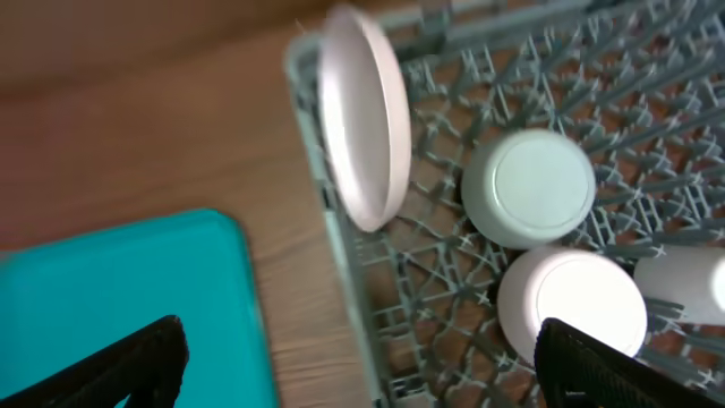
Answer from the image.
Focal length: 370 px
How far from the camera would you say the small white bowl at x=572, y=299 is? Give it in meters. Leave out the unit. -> 0.300
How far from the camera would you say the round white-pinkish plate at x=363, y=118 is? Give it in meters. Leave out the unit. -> 0.326
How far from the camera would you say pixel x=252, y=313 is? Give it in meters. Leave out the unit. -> 0.403
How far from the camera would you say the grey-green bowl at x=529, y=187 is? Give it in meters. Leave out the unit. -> 0.313
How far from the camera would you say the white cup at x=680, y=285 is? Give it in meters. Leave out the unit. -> 0.308
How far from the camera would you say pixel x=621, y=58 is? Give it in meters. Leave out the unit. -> 0.408
